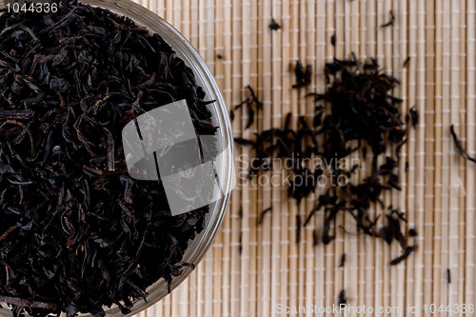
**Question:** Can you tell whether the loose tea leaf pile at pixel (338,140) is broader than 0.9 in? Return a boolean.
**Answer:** true

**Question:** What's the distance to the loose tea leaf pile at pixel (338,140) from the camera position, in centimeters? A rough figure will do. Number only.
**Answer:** 23

